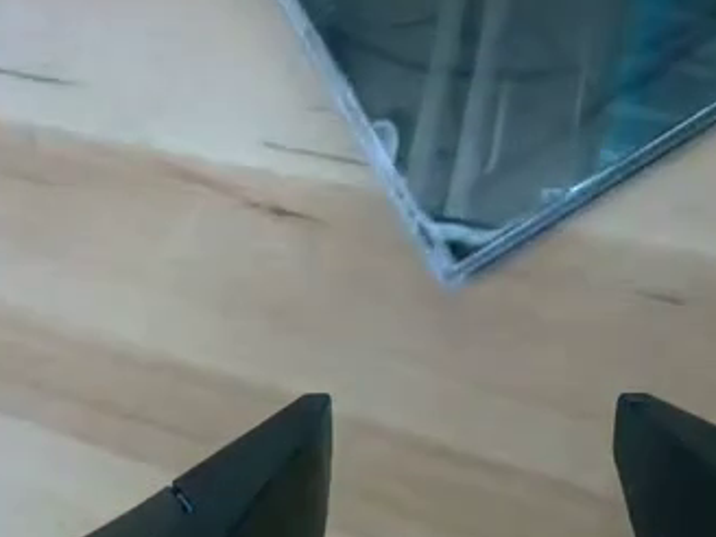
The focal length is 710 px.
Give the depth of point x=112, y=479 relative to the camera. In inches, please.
Point x=112, y=479 is at a depth of 6.9 in.
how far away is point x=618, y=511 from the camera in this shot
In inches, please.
Relative to the camera, point x=618, y=511 sits at a depth of 4.7 in.
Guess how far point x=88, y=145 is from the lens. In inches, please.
In camera coordinates, point x=88, y=145 has a depth of 6.6 in.
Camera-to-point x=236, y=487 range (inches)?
The depth at point x=236, y=487 is 2.9 in.
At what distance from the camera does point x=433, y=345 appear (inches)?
From the viewpoint of this photo, point x=433, y=345 is 5.3 in away.
